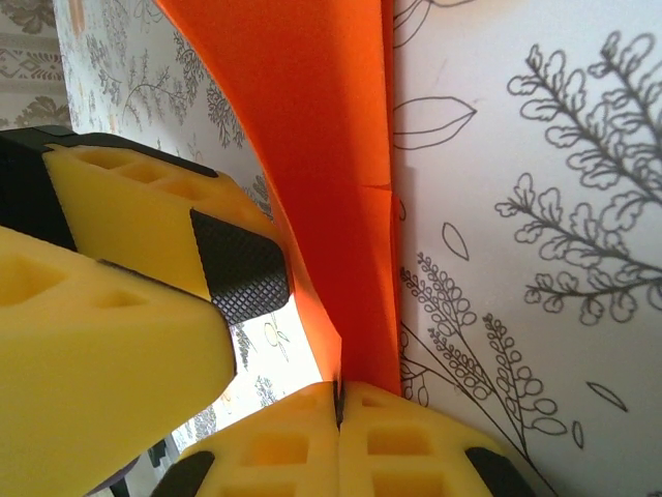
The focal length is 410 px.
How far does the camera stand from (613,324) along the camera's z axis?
0.050m

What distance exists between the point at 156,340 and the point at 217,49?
59mm

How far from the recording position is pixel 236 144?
12.7 centimetres

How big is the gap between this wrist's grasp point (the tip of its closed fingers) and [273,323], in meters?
0.042

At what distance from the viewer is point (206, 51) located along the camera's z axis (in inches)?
3.24

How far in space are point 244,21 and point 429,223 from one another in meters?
0.052

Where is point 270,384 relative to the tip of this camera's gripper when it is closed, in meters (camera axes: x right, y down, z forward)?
(-0.023, 0.011, 0.046)

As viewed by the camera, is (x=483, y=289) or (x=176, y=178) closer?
(x=483, y=289)

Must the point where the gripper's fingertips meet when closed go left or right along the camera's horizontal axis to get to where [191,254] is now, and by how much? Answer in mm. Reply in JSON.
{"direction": "left", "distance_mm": 33}

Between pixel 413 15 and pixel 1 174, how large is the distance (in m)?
0.102

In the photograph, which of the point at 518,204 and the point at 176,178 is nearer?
the point at 518,204

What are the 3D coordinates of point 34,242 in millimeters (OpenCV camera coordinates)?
(-46, -1, 62)

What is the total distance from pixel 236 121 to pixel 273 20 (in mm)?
53

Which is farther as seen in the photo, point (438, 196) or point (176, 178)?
point (176, 178)

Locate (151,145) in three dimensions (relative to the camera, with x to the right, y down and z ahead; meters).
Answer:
(-0.095, -0.053, 0.209)

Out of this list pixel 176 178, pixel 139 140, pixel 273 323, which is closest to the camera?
pixel 176 178

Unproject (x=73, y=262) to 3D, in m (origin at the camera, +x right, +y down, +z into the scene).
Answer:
(-0.040, 0.002, 0.061)

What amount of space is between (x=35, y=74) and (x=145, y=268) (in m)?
0.568

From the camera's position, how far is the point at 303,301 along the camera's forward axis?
0.097 m

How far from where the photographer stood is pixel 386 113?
71 mm

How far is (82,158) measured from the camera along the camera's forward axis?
97 millimetres

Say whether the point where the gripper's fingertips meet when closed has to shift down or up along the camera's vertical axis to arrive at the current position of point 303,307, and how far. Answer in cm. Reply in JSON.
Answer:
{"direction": "up", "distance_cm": 2.1}

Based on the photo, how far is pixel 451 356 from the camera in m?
0.072

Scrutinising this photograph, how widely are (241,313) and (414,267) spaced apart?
0.042 meters

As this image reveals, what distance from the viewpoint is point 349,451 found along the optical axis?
0.061 meters

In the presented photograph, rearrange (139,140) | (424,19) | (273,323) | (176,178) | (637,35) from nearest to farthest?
(637,35)
(424,19)
(176,178)
(273,323)
(139,140)

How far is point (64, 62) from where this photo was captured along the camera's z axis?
0.443m
